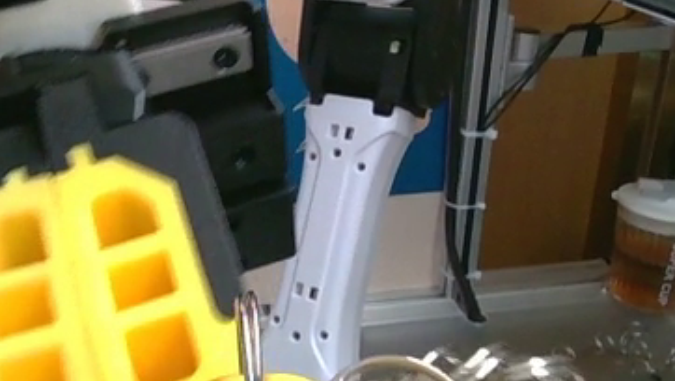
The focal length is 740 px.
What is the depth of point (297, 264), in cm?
48.2
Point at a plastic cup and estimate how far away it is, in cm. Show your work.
Pixel: (662, 221)
Endpoints: (653, 312), (665, 182)
Apparent size = √((665 − 653)² + (312 − 182)²) = 131 px
Real size ≈ 14.6 cm
Distance from the camera = focal length × real size / apparent size = 740 × 14.6 / 131 = 82.5 cm
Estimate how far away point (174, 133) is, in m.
0.129
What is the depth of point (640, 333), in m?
0.766
